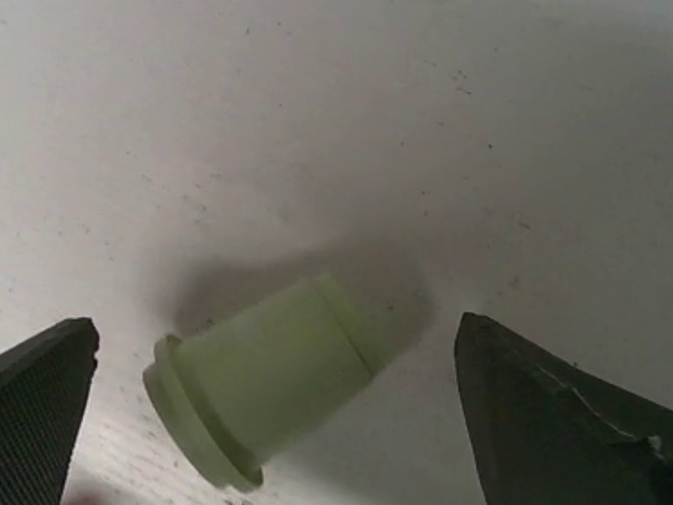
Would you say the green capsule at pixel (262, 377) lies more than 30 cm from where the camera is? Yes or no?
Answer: no
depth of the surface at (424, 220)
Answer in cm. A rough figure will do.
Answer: 16
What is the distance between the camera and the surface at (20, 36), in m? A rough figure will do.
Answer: 0.17
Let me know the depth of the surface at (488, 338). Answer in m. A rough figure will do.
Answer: 0.13
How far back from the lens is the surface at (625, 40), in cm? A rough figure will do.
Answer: 15
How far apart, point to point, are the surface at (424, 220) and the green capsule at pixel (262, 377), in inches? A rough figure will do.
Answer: 2
